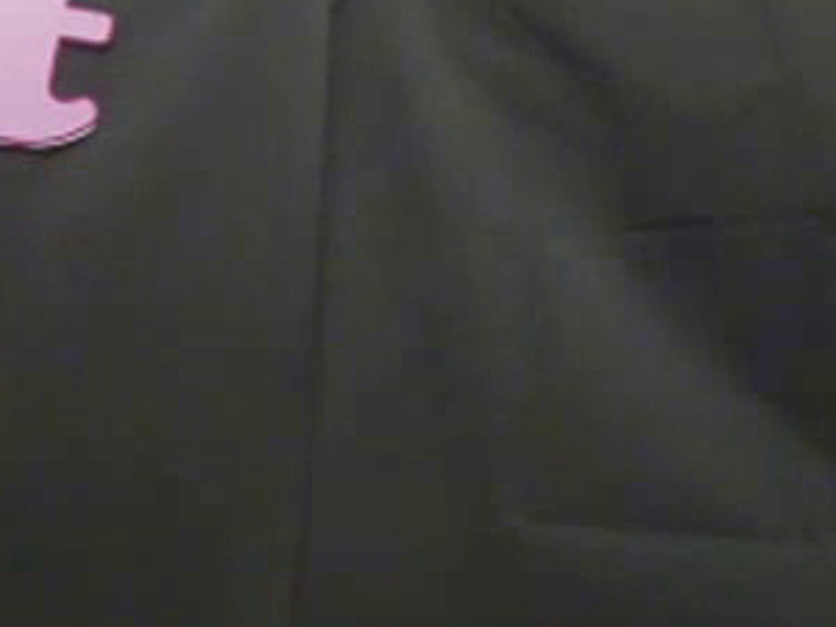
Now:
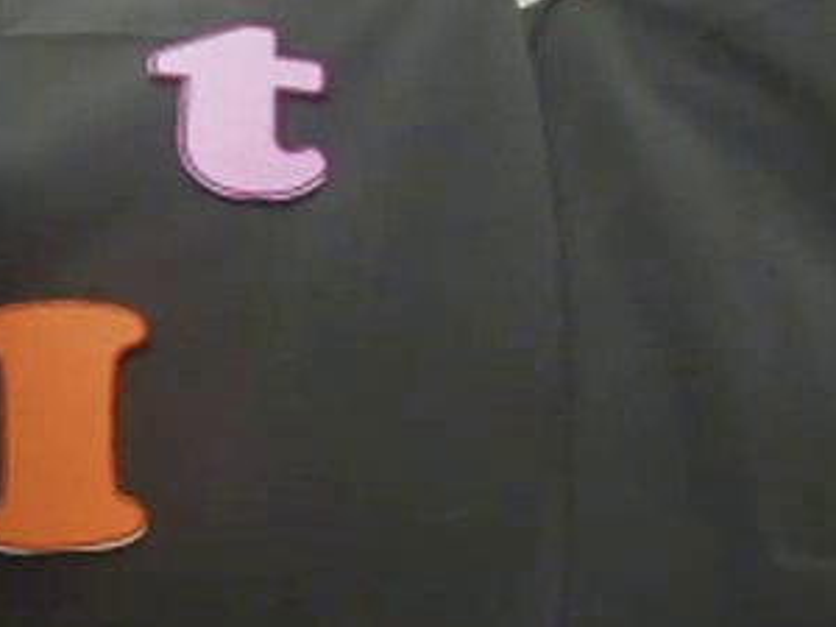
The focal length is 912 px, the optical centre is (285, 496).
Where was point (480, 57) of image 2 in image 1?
[278, 18]
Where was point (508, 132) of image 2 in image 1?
[288, 92]
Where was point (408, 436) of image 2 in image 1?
[151, 389]
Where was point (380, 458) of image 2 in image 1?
[121, 410]
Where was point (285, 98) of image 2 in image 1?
[68, 48]
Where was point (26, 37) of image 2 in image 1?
out of view
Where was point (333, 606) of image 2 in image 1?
[68, 556]
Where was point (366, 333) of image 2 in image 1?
[117, 285]
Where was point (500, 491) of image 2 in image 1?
[240, 448]
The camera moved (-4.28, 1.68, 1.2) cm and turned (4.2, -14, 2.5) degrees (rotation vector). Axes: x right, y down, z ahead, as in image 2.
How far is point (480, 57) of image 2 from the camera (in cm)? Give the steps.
In image 1: (278, 18)
Lens distortion: too large to triangulate
Depth by eye ≈ 100.6 cm
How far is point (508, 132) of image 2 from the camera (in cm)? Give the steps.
In image 1: (288, 92)
Lens distortion: too large to triangulate
Depth by eye ≈ 102.7 cm
